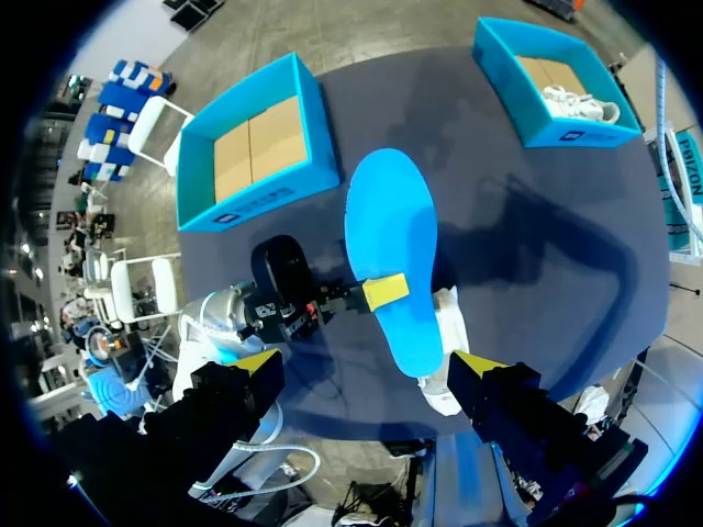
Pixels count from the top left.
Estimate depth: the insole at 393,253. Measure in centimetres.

21.4 centimetres

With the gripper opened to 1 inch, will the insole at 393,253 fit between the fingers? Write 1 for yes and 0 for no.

0

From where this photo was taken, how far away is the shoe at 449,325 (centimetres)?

37.2 centimetres

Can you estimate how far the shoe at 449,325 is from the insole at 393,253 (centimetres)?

22.6 centimetres

